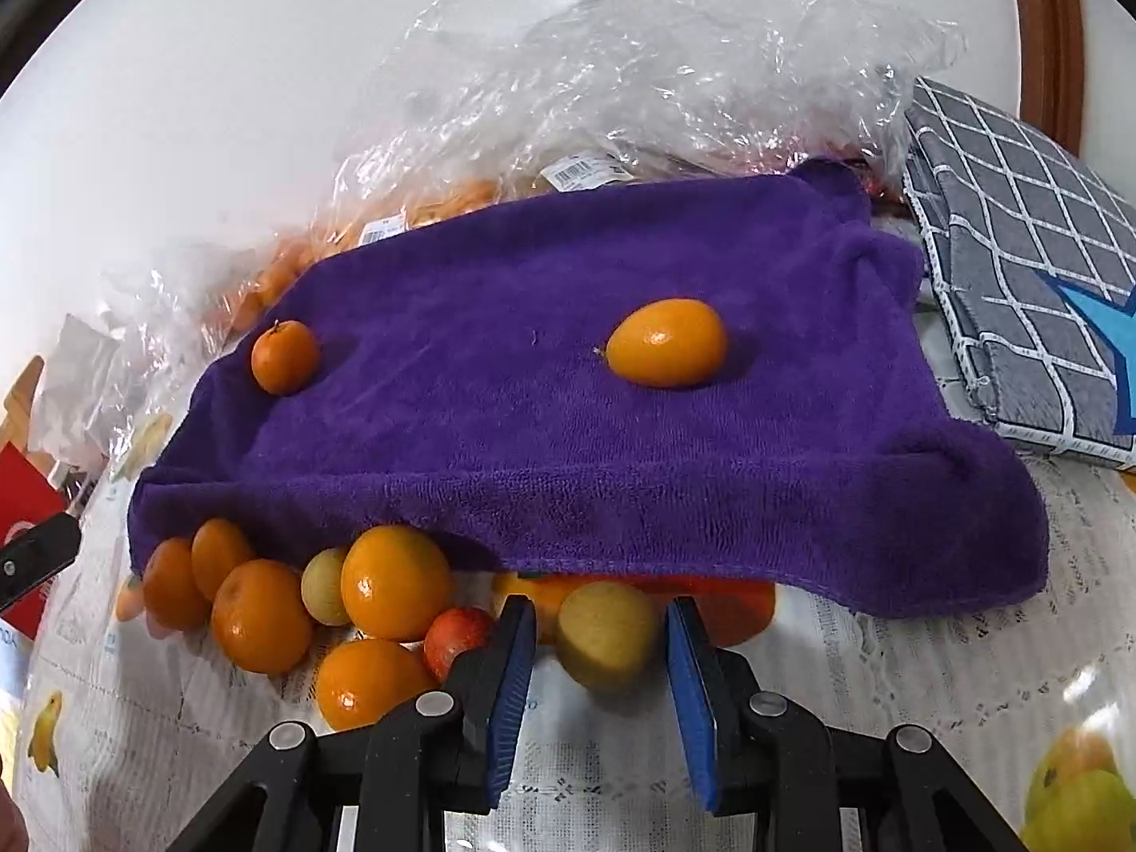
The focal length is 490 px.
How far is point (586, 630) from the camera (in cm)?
11.2
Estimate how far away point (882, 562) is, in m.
0.10
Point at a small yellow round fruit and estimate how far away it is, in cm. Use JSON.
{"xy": [608, 634], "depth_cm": 11.1}
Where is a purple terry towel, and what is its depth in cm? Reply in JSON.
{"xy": [588, 421], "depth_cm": 17.4}
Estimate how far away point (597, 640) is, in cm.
11.1
